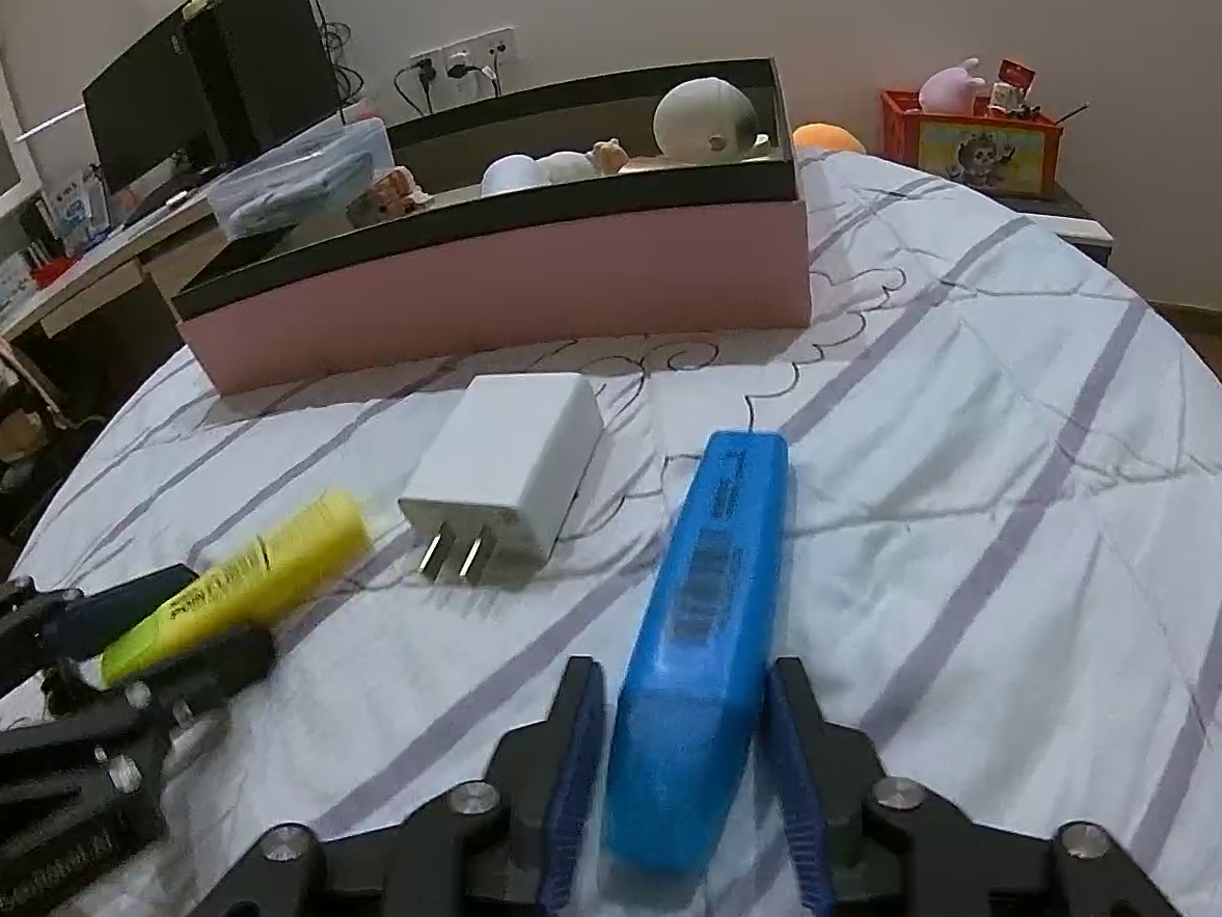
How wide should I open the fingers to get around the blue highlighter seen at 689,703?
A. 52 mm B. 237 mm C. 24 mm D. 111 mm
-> C
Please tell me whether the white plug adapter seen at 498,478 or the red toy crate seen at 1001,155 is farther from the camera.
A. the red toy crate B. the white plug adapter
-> A
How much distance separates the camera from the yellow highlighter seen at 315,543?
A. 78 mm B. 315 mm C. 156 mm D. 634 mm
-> C
